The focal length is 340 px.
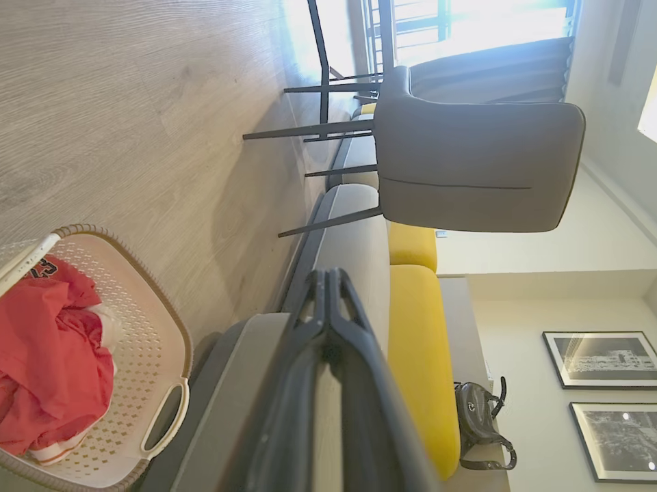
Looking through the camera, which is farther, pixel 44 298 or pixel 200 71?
pixel 200 71

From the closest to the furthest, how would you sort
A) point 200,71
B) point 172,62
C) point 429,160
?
point 172,62, point 200,71, point 429,160

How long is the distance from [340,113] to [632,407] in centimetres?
274.8

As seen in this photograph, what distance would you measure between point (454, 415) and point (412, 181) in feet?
3.95

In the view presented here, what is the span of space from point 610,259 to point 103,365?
3.34m

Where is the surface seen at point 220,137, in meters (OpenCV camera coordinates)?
(-0.296, -0.299, 0.907)

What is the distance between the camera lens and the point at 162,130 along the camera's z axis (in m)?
0.70

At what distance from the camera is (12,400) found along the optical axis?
36.1cm

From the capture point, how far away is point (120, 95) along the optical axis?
595 millimetres

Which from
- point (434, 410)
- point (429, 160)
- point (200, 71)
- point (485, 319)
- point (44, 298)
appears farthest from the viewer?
point (485, 319)

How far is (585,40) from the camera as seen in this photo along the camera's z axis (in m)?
2.98

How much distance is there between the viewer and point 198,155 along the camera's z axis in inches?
32.08

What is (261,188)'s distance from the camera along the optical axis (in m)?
1.15

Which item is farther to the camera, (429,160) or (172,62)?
(429,160)

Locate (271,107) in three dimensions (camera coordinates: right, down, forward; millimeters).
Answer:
(-216, -524, 1245)

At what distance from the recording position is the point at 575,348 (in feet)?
8.14

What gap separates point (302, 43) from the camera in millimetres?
1617

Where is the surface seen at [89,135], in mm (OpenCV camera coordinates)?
(-388, -180, 534)

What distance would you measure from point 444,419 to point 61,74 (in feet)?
5.79

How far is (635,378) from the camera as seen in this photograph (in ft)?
7.31

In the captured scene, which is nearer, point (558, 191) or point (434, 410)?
point (558, 191)

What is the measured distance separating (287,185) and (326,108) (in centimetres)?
54.4

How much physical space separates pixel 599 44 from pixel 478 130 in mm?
3474
